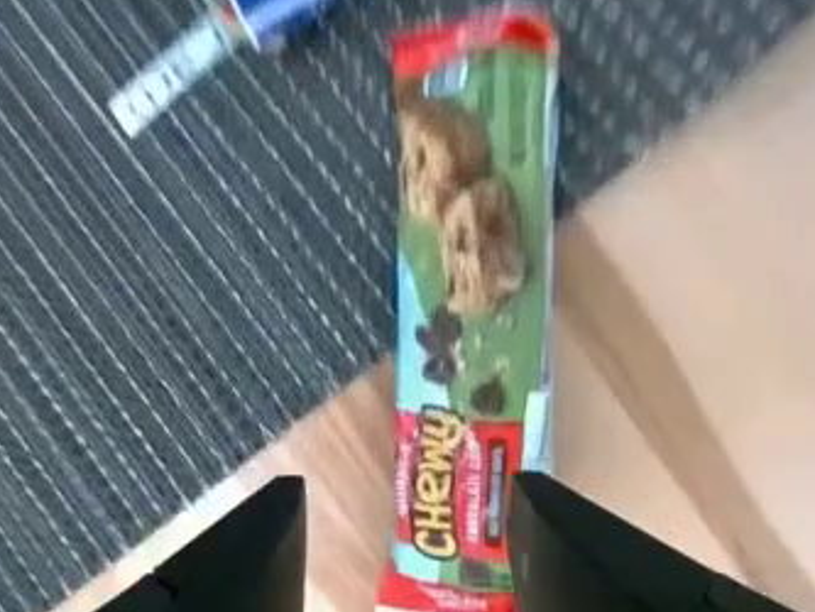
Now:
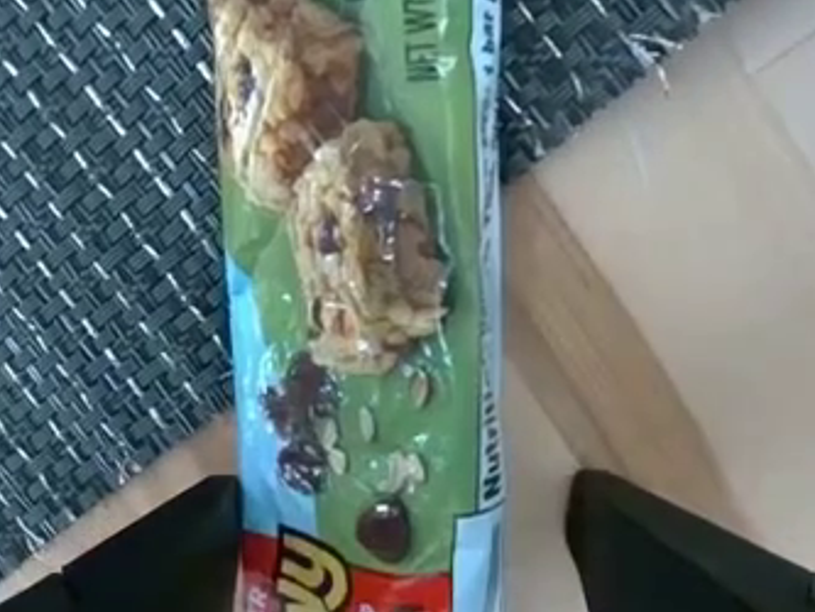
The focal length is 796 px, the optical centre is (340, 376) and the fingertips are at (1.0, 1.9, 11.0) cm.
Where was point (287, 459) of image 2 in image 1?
[429, 365]
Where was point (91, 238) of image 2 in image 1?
[317, 250]
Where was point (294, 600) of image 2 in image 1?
[430, 447]
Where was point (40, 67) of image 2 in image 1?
[292, 155]
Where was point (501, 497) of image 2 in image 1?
[555, 384]
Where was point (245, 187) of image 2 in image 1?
[416, 216]
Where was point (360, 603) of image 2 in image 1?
[471, 441]
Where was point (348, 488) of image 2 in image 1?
[468, 376]
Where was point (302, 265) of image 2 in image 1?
[444, 257]
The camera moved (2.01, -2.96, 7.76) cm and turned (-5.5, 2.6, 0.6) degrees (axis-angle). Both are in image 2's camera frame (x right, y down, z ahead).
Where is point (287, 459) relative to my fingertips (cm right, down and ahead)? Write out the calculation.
Match in image 1: (429, 365)
Lens distortion: small
Without the rotation = (429, 365) rotated by (5.5, -2.6, -0.6) degrees = (392, 288)
Shift in y = 288 - 459 = -171 px
Pixels from centre = 288 - 376 = -88 px
Depth = (focal length * move down - pixels from centre * move ahead) / shift = (796 * (-2.96) - (-88) * 7.76) / (-171) = (-2356.16 - (-682.88)) / (-171) = -1673.28 / (-171) = 9.8 cm
Right of the camera = (x - centre x) * depth / focal length = (287 - 340) * 9.8 / 796 = -0.7 cm
Down from the camera = (y - centre y) * depth / focal length = (459 - 376) * 9.8 / 796 = 1.0 cm
From the fingertips = (right, down, depth) - fingertips = (-0.7, 1.0, 9.8) - (1.0, 1.9, 11.0) = (-1.7, -0.9, -1.2) cm
Between the fingers? maybe
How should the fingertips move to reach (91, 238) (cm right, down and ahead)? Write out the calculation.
Match in image 1: (317, 250)
Lens distortion: small
Without the rotation = (317, 250) rotated by (5.5, -2.6, -0.6) degrees = (278, 170)
Shift in x = 278 - 91 = 187 px
Pixels from centre = 278 - 340 = -62 px
Depth = (focal length * move right - pixels from centre * move ahead) / shift = (796 * 2.01 - (-62) * 7.76) / 187 = (1599.96 - (-481.12)) / 187 = 2081.08 / 187 = 11.1 cm
Right of the camera = (x - centre x) * depth / focal length = (91 - 340) * 11.1 / 796 = -3.5 cm
Down from the camera = (y - centre y) * depth / focal length = (238 - 376) * 11.1 / 796 = -1.9 cm
From the fingertips = (right, down, depth) - fingertips = (-3.5, -1.9, 11.1) - (1.0, 1.9, 11.0) = (-4.5, -3.8, 0.1) cm
Between the fingers? no
